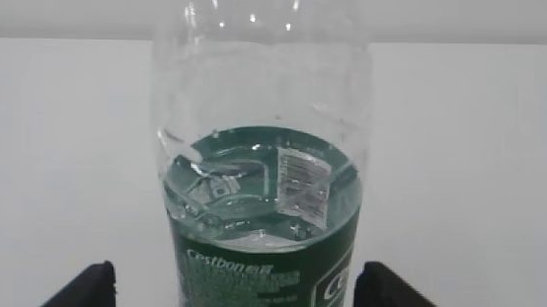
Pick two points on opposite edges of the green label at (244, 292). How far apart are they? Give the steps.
Real size: about 5.1 cm
Edges: (181, 295), (344, 288)
Apparent size = sqrt((344 - 181)^2 + (295 - 288)^2) = 163 px
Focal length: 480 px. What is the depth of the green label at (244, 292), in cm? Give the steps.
Depth = focal length * real size / apparent size = 480 * 5.1 / 163 = 15.0 cm
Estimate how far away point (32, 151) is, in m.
0.299
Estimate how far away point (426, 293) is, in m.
0.209
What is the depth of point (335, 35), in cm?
42.8
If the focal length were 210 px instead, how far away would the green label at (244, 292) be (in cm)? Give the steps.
Depth = focal length * real size / apparent size = 210 * 5.1 / 163 = 6.6 cm
